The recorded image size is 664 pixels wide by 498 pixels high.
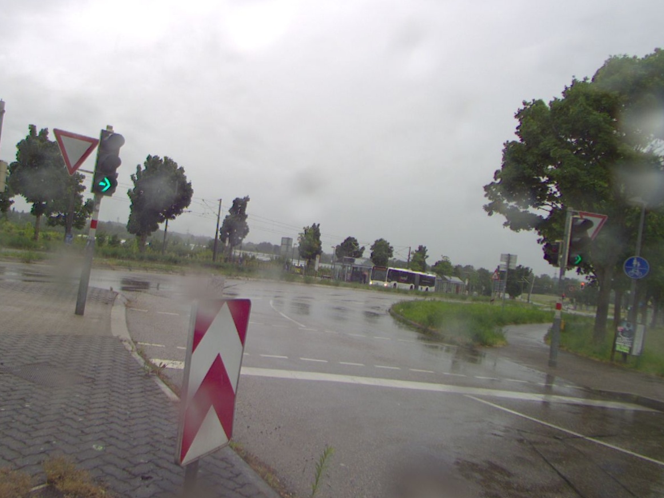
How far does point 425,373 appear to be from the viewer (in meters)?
10.1

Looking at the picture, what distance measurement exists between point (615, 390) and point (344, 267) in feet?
221

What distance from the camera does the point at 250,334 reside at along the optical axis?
37.2 feet

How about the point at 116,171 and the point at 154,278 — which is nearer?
the point at 116,171

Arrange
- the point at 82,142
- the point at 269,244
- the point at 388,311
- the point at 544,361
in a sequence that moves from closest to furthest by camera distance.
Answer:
the point at 269,244 < the point at 82,142 < the point at 544,361 < the point at 388,311

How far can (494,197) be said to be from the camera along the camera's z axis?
868 inches

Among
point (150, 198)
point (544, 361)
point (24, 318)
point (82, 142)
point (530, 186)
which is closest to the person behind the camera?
point (24, 318)

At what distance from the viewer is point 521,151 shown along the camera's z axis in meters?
20.2

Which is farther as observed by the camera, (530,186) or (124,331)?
(530,186)

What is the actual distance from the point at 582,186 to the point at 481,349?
575 cm

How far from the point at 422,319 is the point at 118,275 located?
37.5 ft

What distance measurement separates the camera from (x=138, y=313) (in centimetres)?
1165

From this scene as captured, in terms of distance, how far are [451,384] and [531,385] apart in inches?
84.2

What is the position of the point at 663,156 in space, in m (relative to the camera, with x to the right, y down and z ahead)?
(10.68, -2.92, 20.31)

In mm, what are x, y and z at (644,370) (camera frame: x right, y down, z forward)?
(8125, 3107, 16325)

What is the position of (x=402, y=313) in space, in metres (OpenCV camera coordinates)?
(2.63, 2.39, 22.51)

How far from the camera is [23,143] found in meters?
39.1

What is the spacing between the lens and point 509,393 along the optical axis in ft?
31.4

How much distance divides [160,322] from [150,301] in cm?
382

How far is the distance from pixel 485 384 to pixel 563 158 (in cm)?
1048

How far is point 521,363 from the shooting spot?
14.4 metres

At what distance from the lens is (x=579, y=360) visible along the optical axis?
17.0 metres

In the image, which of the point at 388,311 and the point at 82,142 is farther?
the point at 388,311
